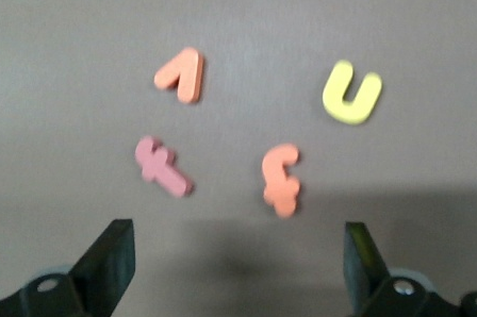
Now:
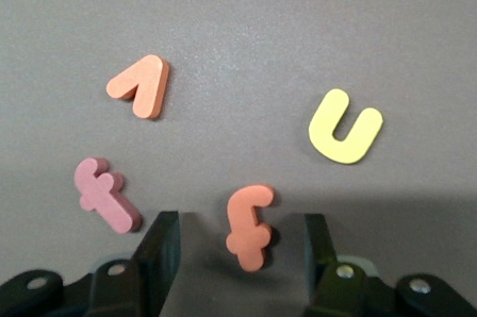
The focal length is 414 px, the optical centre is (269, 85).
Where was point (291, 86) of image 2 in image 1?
[304, 65]
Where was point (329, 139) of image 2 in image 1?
[339, 105]
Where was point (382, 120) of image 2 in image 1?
[382, 84]
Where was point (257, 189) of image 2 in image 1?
[285, 148]
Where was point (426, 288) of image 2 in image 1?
on the gripper
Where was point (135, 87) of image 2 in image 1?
[177, 77]
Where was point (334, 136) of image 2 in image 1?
[344, 101]
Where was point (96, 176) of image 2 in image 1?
[153, 151]
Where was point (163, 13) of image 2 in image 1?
[193, 14]
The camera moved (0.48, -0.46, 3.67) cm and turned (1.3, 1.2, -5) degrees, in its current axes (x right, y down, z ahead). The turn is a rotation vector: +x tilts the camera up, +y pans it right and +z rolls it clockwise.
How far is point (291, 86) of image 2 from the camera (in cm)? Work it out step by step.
Same point in image 1: (304, 65)
Lens distortion: small
Corrected for the turn = (304, 65) rotated by (-1.3, -1.2, 5) degrees = (296, 77)
Shift in y = 77 - 86 = -9 px, too small to triangulate
Depth: about 16.7 cm
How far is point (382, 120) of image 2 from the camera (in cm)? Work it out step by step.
Same point in image 1: (382, 84)
Lens distortion: small
Corrected for the turn = (382, 84) rotated by (-1.3, -1.2, 5) degrees = (372, 103)
Shift in y = 103 - 120 = -17 px
Pixels from centre = 103 - 85 = 18 px
Depth = (focal length * move down - pixels from centre * move ahead) / shift = (414 * (-0.46) - 18 * 3.67) / (-17) = (-190.44 - 66.06) / (-17) = -256.5 / (-17) = 15.1 cm
